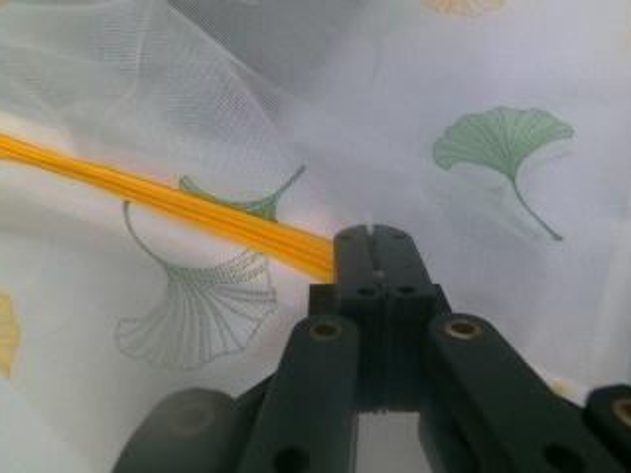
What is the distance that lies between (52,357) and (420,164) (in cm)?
15.4

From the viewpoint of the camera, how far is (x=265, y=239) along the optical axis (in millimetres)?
130

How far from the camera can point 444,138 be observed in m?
0.179

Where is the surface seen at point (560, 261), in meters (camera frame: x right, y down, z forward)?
(0.085, 0.008, 0.144)

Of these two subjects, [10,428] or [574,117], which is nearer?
[574,117]

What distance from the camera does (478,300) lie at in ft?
0.483

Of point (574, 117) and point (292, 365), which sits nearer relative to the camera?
point (292, 365)

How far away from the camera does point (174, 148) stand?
5.64 inches

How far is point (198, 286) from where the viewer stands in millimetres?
140

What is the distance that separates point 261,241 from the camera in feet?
0.428

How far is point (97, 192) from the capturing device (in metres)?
0.150

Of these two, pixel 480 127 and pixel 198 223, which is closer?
pixel 198 223

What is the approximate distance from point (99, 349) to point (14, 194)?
0.064 meters

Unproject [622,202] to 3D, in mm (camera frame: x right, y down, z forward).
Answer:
(107, -12, 144)

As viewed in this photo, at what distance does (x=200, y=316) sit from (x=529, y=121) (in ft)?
0.481

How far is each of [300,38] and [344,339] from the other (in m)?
0.211

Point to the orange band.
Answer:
(113, 186)

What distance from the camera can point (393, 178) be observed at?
0.176m
